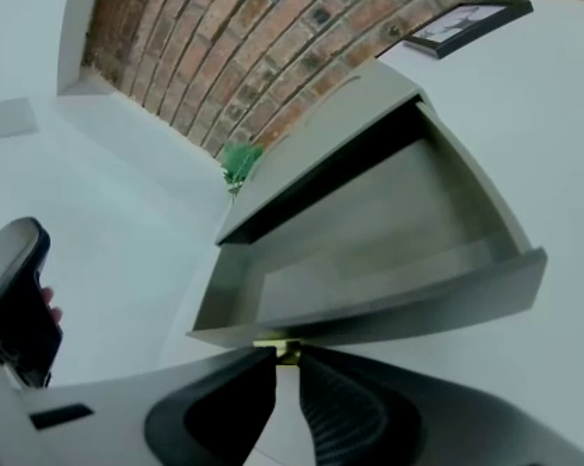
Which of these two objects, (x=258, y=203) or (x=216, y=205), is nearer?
(x=258, y=203)

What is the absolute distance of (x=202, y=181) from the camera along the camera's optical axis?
61.5 centimetres

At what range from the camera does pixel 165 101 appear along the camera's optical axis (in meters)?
0.519

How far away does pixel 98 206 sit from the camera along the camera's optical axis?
19.19 inches

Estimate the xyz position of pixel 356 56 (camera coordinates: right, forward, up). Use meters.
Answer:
(0.142, 0.378, 0.388)

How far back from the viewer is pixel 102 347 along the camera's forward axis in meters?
0.373

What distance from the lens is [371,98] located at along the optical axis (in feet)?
0.461

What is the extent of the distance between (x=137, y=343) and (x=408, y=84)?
69.6 cm

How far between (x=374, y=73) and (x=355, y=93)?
0.029 m

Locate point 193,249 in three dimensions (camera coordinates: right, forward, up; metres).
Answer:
(-0.312, 0.630, -0.052)

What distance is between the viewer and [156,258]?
0.555 meters

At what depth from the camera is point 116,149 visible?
46.2cm

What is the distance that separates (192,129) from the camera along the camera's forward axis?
1.919 ft

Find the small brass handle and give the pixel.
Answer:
(276, 347)

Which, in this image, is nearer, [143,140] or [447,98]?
[447,98]

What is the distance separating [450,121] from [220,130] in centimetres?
60.0

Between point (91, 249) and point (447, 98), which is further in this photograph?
point (91, 249)

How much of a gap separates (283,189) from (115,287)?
1.890ft
